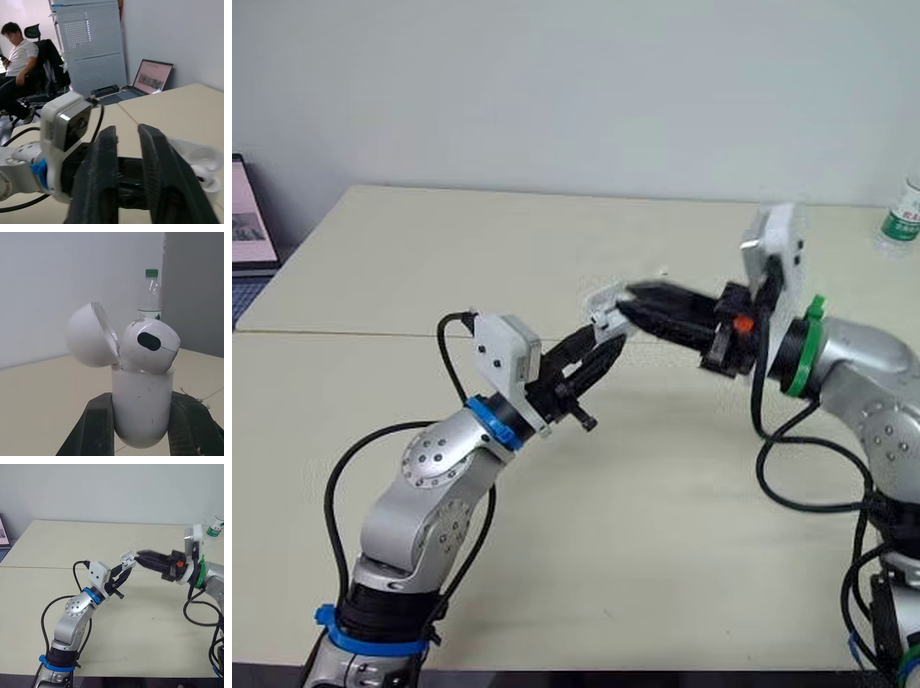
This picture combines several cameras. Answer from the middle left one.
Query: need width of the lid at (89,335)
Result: 1.5 centimetres
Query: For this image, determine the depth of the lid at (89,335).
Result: 7.7 centimetres
